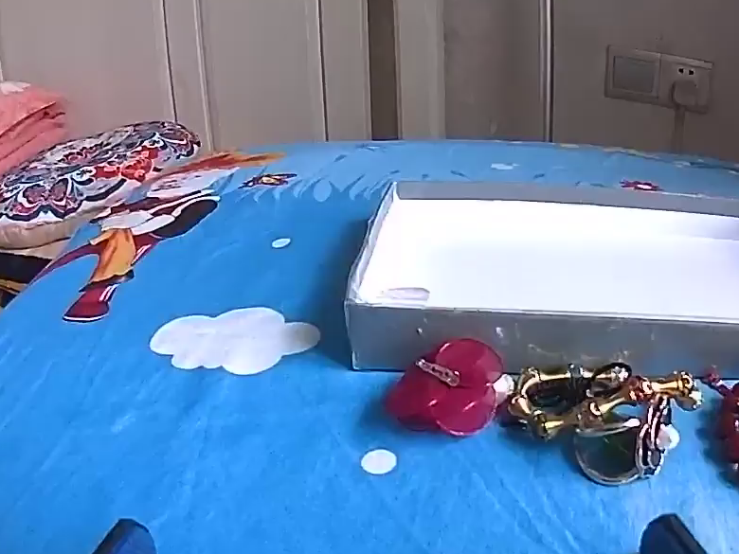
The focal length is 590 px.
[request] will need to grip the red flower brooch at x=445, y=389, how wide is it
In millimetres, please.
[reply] 38 millimetres
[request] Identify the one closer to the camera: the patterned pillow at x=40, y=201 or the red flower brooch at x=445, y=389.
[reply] the red flower brooch
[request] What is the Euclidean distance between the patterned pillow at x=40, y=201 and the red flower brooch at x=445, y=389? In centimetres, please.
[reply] 69.5 centimetres
